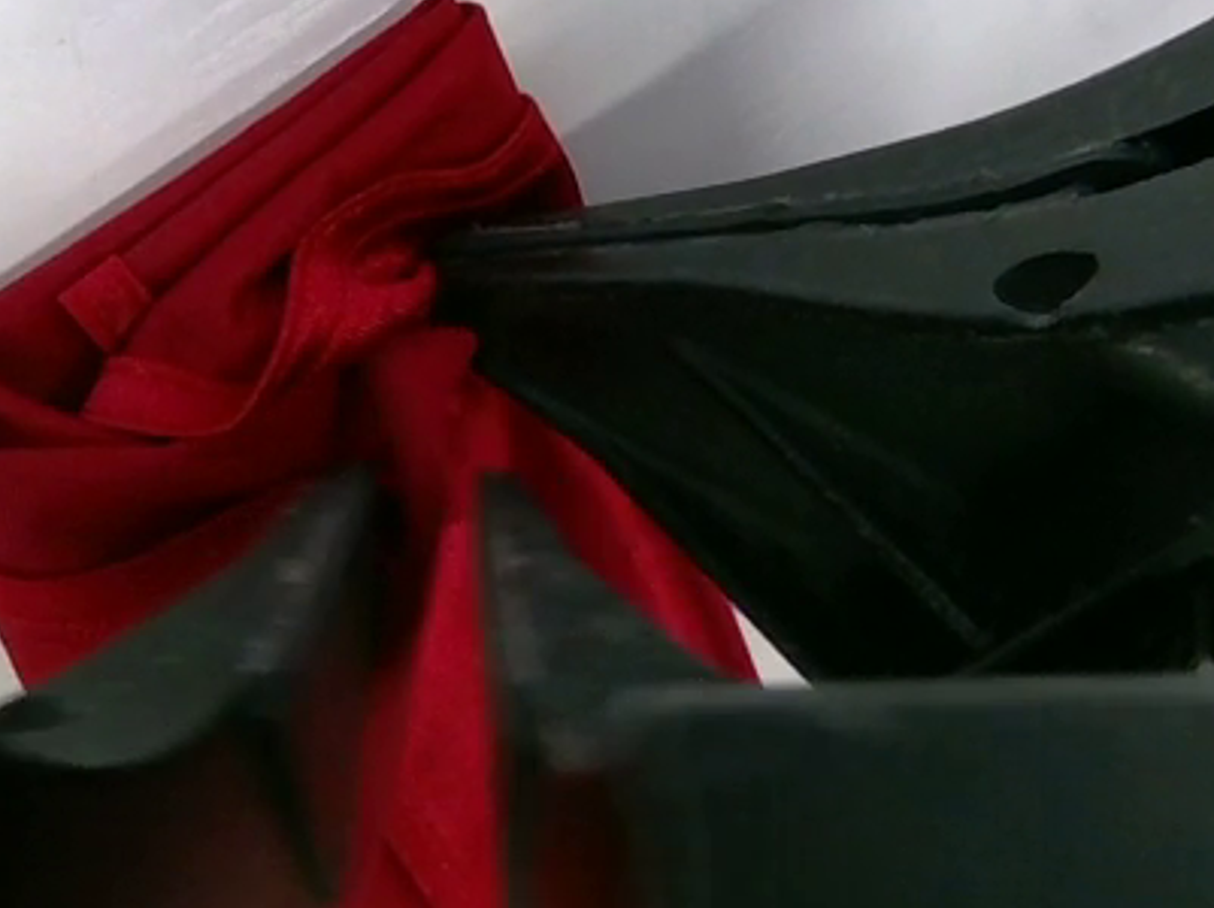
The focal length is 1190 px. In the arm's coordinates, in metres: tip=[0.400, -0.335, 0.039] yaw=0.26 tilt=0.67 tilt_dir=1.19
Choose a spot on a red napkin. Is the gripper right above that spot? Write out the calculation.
Red napkin: pixel (234, 340)
Where the gripper would land: (422, 484)
Error right in the image: about -0.020 m
Error up in the image: about 0.019 m
Image right, in the arm's axes = (cos(yaw), sin(yaw)) = (cos(0.26), sin(0.26)) = (0.966, 0.257)
Image up, in the arm's axes = (-sin(yaw), cos(yaw)) = (-0.257, 0.966)
Move = error right * image right + error up * image up = -0.020 * (0.966, 0.257) + 0.019 * (-0.257, 0.966) = (-0.024, 0.013) m
New position = tip + move = (0.400, -0.335) + (-0.024, 0.013) = (0.376, -0.322) m
Length of the move = sqrt((-0.024)^2 + 0.013^2) = 0.027 m
Lined up (within 0.02 m)? 0.027 >= 0.02, so no
